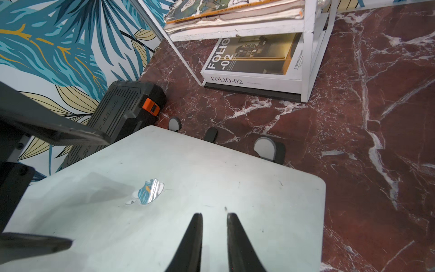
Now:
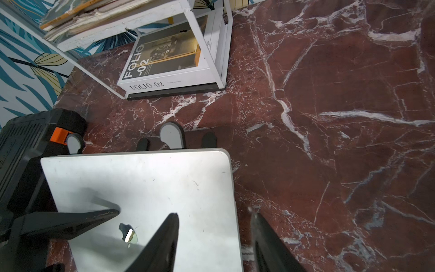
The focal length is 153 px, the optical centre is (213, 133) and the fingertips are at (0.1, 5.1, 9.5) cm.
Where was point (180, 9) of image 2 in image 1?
[300, 29]
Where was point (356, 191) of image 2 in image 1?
out of view
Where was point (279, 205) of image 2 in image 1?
[342, 239]
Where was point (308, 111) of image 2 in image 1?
[407, 156]
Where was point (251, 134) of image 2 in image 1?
[326, 158]
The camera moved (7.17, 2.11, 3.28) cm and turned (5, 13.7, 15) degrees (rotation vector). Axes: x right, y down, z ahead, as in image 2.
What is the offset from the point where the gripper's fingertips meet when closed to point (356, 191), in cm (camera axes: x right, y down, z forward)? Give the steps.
Same point in image 1: out of view, so can't triangulate
Estimated depth ~ 20.5 cm
Right of the camera ~ 19.3 cm
Down from the camera ~ 7.3 cm
Offset = (right, down, depth) - fingertips = (19.3, 7.3, 20.5) - (0.1, 5.1, 9.5) = (19.2, 2.2, 11.0) cm
Between the fingers? no
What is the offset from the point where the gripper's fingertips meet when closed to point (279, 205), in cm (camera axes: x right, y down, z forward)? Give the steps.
Same point in image 1: (342, 239)
Lens distortion: small
Without the rotation = (342, 239) rotated by (-5, -13.7, -15) degrees = (314, 210)
Disparity in x = 314 - 279 = 35 px
Pixels from centre = 314 - 213 = 101 px
Depth = (focal length * move right - pixels from centre * move ahead) / disparity = (153 * 7.17 - 101 * 3.28) / 35 = (1097.01 - 331.28) / 35 = 765.73 / 35 = 21.9 cm
Right of the camera ~ 9.5 cm
Down from the camera ~ 9.7 cm
Offset = (right, down, depth) - fingertips = (9.5, 9.7, 21.9) - (0.1, 5.1, 9.5) = (9.4, 4.6, 12.4) cm
Between the fingers? no
